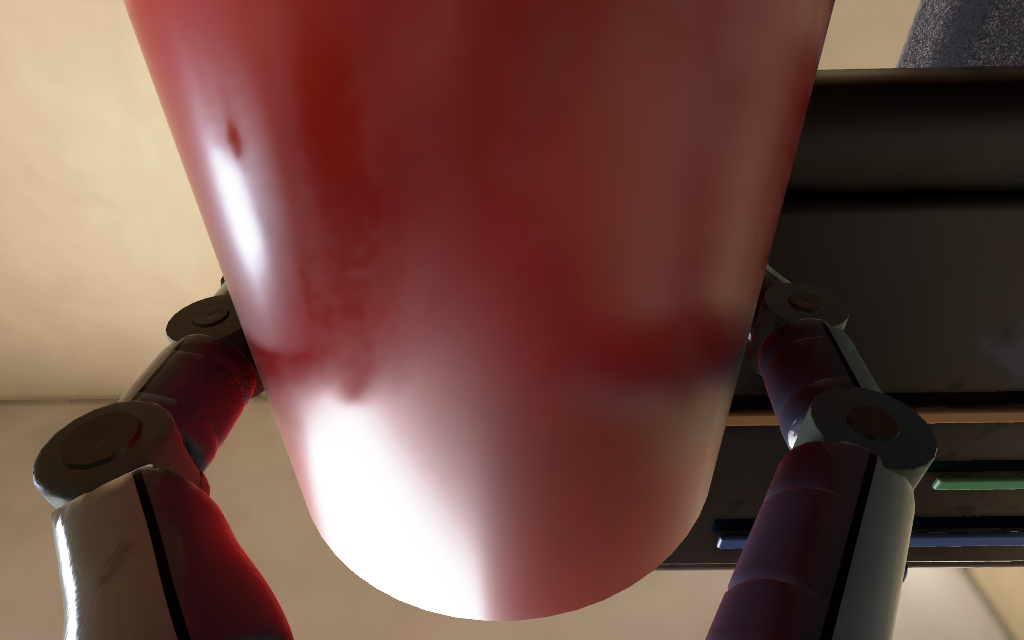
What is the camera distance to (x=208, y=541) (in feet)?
0.16

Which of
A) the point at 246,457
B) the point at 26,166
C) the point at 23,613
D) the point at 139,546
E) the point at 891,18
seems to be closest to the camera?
the point at 139,546

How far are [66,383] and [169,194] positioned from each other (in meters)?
1.41

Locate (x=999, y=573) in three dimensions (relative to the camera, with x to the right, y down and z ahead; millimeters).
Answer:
(1735, 902, 1985)

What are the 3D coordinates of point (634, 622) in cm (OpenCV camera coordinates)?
(44.1, 108.8, 200.6)

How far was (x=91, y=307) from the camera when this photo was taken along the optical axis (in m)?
2.62

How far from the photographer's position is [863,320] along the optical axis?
32.1 cm

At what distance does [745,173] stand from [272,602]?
5.5 cm

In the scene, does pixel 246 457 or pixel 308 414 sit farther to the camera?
pixel 246 457

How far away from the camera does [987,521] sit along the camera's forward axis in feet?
1.44

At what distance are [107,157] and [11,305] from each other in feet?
3.42

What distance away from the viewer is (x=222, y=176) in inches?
1.85

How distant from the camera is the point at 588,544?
69 millimetres

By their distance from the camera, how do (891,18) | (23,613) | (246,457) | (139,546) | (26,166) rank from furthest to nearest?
(246,457) → (26,166) → (23,613) → (891,18) → (139,546)

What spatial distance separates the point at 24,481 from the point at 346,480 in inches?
134.41

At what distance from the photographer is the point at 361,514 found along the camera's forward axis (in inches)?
2.73

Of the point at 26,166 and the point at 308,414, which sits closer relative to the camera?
the point at 308,414

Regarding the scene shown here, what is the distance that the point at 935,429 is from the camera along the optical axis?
0.38 m

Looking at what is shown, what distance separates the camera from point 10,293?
2575 mm

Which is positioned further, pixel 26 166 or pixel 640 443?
pixel 26 166

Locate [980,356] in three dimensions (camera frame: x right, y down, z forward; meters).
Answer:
(0.283, 0.022, 0.337)

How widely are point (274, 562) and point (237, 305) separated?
2.53m

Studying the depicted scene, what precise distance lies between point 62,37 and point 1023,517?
2.71 metres
